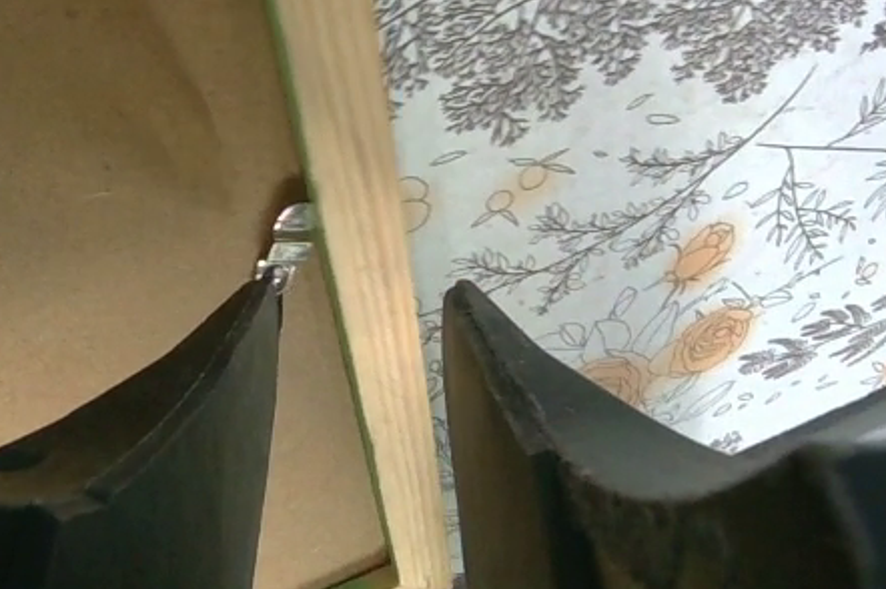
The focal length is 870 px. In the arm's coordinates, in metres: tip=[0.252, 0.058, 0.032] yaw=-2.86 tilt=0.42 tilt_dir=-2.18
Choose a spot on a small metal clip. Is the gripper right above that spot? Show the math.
Small metal clip: pixel (289, 235)
Spot straight below the gripper: (325, 236)
Gap right in the picture ≈ -0.006 m
Gap up in the picture ≈ 0.000 m
Picture right, in the arm's axes = (cos(yaw), sin(yaw)) = (cos(-2.86), sin(-2.86)) = (-0.961, -0.278)
Picture up, in the arm's axes = (-sin(yaw), cos(yaw)) = (0.278, -0.961)
Move = gap right × picture right + gap up × picture up = -0.006 × (-0.961, -0.278) + 0.000 × (0.278, -0.961) = (0.006, 0.002) m
Target = tip + move = (0.252, 0.058) + (0.006, 0.002) = (0.258, 0.060) m
Length of the move = √(0.006² + 0.002²) = 0.006 m
Lined up (within 0.02 m)? 0.006 < 0.02, so yes
